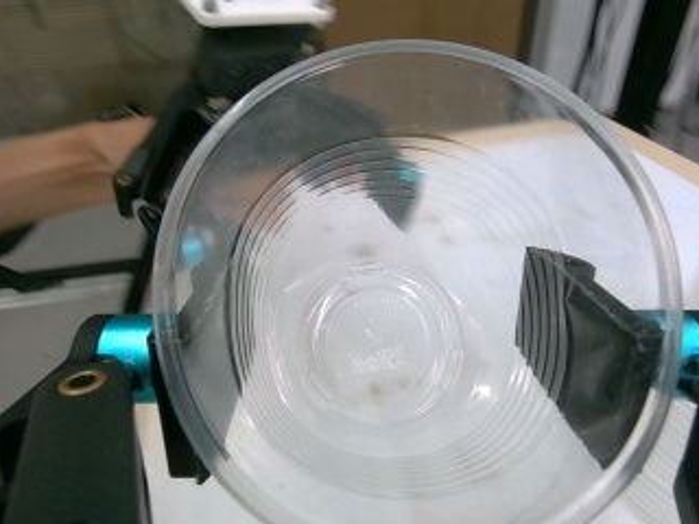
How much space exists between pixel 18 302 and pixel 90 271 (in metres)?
0.221

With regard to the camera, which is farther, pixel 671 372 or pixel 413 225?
pixel 413 225

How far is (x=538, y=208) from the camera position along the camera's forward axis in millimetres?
119

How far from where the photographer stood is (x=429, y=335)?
4.75 inches

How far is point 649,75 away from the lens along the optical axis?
119.2cm

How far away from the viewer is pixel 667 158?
526 mm

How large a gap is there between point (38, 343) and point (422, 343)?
1.470 m

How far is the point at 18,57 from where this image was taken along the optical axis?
1882mm

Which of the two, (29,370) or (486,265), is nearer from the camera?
(486,265)

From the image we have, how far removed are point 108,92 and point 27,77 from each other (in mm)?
314

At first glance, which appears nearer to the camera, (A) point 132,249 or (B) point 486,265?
(B) point 486,265

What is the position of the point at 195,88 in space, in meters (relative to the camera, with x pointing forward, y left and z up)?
(0.228, 0.075, 0.084)

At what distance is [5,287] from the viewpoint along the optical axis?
1456mm

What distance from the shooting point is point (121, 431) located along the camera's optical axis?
0.056m

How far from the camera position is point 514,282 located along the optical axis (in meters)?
0.118

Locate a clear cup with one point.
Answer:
[413, 317]

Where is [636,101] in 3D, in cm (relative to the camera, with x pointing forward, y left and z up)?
(123.5, -73.9, 41.4)

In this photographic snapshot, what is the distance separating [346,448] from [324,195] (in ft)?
0.205
